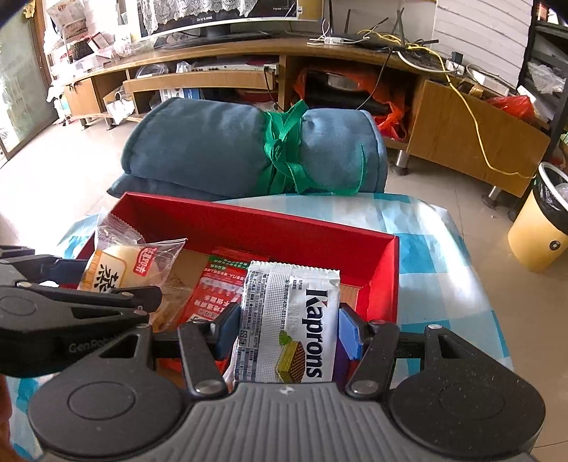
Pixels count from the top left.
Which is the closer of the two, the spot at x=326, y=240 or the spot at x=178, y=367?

the spot at x=178, y=367

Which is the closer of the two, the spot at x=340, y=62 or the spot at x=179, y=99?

the spot at x=179, y=99

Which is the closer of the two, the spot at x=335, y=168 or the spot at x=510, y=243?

the spot at x=335, y=168

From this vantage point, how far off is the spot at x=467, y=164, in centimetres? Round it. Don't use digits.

fifty-eight centimetres

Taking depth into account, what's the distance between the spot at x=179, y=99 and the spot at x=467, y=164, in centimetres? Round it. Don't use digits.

seventy-one centimetres

